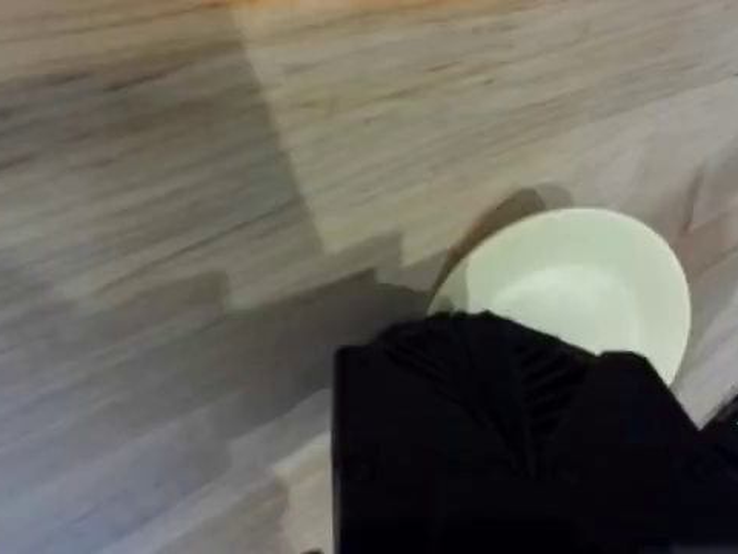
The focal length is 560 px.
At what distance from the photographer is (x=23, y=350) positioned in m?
0.116

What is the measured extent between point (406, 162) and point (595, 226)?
82 millimetres

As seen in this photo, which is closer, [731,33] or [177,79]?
[177,79]

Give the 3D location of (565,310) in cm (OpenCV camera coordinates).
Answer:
(7.5, 1.3, 22.2)

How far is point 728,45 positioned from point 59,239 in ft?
1.016

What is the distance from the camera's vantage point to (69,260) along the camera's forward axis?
0.116 metres

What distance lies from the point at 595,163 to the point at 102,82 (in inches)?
8.06

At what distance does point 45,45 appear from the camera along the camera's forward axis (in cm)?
9.8

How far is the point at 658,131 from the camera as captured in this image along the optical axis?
0.899 feet

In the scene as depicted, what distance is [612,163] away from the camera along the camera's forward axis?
0.257 m

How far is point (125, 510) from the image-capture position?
0.152m

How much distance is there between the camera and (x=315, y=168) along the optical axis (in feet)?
0.492

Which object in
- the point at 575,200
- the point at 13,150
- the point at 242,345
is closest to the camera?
the point at 13,150

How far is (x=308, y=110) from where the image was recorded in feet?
0.464

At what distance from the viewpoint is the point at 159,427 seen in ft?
0.489

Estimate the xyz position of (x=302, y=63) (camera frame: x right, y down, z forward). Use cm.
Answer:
(-1.6, -5.1, 13.5)

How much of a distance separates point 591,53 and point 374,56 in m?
0.105

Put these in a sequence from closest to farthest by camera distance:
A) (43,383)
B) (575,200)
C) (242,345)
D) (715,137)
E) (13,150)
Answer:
(13,150), (43,383), (242,345), (575,200), (715,137)

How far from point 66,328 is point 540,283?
162mm

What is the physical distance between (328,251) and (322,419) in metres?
0.065

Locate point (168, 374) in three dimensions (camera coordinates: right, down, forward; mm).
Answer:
(-53, 26, 144)

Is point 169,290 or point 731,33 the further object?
point 731,33

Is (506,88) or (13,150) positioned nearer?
(13,150)
